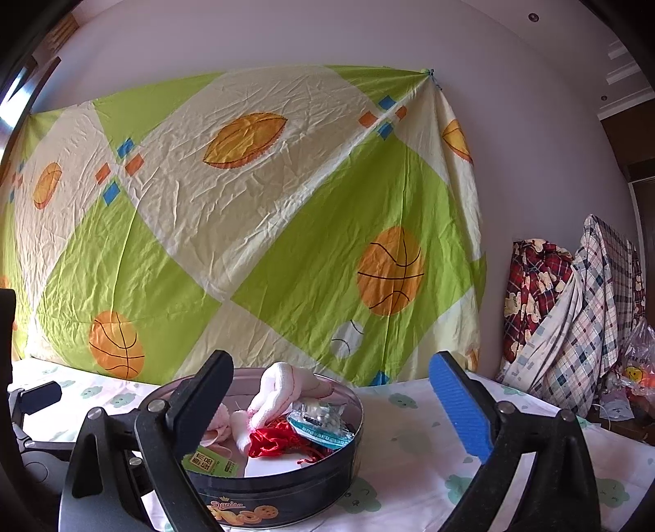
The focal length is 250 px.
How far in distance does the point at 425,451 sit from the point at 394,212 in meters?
0.402

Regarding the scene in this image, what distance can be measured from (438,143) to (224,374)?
0.586 meters

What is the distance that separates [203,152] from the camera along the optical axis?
0.368 m

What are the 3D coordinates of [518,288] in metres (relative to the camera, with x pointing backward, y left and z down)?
(-0.495, -0.464, 0.016)

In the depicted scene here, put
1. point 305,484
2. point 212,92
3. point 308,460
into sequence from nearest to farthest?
1. point 305,484
2. point 308,460
3. point 212,92

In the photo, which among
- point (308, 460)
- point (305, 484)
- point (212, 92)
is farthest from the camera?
point (212, 92)

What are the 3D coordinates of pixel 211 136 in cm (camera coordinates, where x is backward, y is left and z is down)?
(-37.0, 21.9, -26.9)

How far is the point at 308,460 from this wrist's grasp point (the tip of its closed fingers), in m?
0.146

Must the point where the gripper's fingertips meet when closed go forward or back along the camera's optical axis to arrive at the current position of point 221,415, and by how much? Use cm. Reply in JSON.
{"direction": "forward", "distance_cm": 12.2}

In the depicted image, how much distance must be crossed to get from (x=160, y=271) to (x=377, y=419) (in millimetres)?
421

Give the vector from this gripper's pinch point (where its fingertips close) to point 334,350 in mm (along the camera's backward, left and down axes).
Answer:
(-314, -6, 88)

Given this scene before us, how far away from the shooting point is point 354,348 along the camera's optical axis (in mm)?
448

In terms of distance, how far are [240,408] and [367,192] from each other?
437mm

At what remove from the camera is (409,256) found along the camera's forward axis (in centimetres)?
46.4

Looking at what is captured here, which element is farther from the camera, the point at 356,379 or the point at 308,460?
the point at 356,379

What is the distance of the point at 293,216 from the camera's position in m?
0.402

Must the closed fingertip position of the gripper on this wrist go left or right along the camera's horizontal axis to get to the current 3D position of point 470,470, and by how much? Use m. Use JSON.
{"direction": "right", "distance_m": 0.151}

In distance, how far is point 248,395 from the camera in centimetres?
36.6

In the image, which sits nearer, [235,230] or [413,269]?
[235,230]

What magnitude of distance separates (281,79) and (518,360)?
830mm

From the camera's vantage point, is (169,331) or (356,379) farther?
(356,379)

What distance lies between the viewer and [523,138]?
0.554m

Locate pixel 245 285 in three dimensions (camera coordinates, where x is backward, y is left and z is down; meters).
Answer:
(-0.403, 0.141, 0.006)

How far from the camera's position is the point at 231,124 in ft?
1.238

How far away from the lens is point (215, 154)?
1.226 ft

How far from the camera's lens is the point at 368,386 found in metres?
0.460

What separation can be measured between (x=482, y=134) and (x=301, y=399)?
0.755 metres
